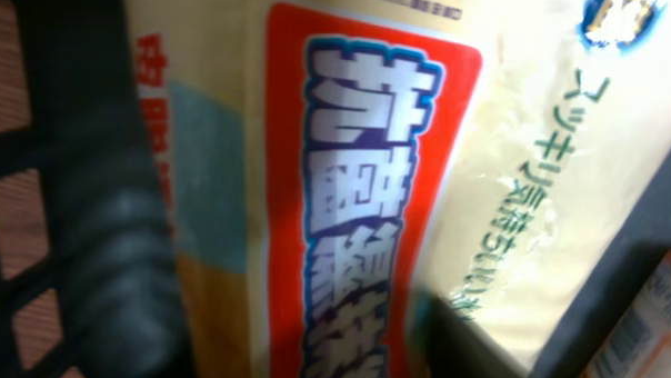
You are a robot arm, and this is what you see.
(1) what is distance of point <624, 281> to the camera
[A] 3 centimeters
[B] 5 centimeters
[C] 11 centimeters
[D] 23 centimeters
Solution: [C] 11 centimeters
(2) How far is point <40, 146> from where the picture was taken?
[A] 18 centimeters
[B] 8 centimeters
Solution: [B] 8 centimeters
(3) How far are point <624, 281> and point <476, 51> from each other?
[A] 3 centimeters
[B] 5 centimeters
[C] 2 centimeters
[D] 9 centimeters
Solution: [D] 9 centimeters
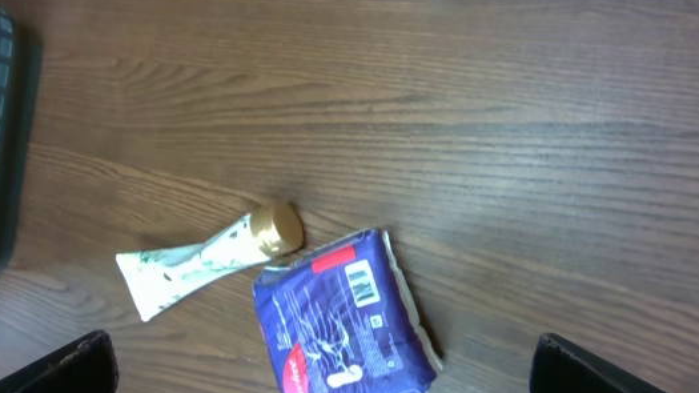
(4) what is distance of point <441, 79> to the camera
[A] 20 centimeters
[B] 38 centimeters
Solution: [B] 38 centimeters
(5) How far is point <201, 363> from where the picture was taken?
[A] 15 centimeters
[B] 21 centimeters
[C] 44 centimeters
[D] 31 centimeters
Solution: [C] 44 centimeters
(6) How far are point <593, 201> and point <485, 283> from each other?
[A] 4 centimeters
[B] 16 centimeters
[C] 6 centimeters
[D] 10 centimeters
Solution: [D] 10 centimeters
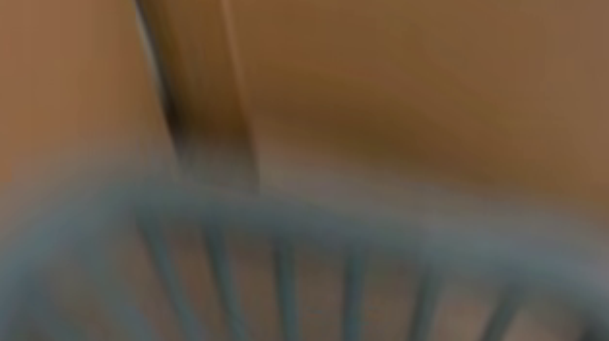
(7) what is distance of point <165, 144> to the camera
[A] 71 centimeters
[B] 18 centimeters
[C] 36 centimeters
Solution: [A] 71 centimeters
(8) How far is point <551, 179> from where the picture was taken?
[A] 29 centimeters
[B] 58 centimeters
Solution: [B] 58 centimeters
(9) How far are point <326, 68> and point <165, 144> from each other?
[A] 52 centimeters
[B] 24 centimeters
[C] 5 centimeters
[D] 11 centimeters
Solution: [B] 24 centimeters
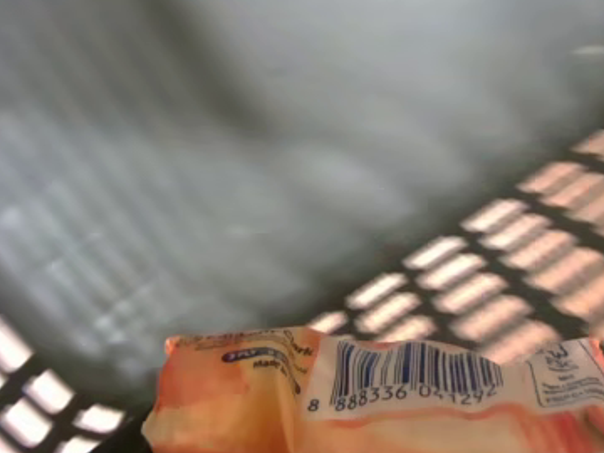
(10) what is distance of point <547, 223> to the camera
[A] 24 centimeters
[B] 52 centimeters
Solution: [A] 24 centimeters
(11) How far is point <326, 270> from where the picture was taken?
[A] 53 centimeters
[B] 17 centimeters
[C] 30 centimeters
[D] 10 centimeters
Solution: [C] 30 centimeters
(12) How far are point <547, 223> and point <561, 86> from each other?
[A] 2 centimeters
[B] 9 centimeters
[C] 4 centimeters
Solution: [B] 9 centimeters
